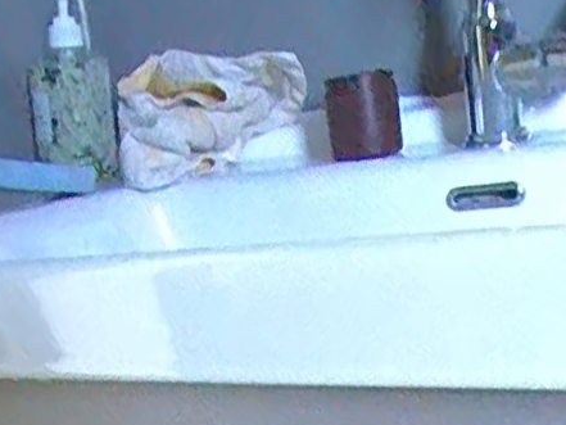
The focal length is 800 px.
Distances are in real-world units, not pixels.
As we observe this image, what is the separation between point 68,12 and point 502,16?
367 mm

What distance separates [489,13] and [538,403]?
0.45m

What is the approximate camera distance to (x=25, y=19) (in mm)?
705

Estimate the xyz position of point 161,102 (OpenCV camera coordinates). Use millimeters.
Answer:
(-106, -96, 694)

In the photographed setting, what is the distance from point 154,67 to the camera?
0.73 meters

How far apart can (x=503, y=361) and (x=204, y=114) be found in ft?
1.72

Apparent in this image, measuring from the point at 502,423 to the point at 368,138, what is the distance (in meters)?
0.46

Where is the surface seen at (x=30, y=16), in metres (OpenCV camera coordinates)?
(-0.227, -0.176, 0.715)

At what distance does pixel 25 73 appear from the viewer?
0.74 metres

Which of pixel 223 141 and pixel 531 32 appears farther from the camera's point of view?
pixel 223 141

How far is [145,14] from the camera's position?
0.80 meters

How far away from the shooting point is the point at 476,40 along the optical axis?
23.94 inches

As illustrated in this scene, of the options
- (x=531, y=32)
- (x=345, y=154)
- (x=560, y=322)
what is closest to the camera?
(x=560, y=322)

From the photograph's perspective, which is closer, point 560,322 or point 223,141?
point 560,322

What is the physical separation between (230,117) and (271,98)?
0.05m

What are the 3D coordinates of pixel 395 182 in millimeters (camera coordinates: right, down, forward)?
(89, -23, 638)

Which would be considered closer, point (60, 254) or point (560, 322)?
point (560, 322)

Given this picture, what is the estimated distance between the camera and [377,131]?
2.136 ft

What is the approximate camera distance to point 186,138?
2.259ft

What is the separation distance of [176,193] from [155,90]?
0.10 metres

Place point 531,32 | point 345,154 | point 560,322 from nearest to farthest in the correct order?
point 560,322 < point 531,32 < point 345,154

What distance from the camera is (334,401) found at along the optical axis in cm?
22.8

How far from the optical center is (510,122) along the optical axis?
2.008 feet
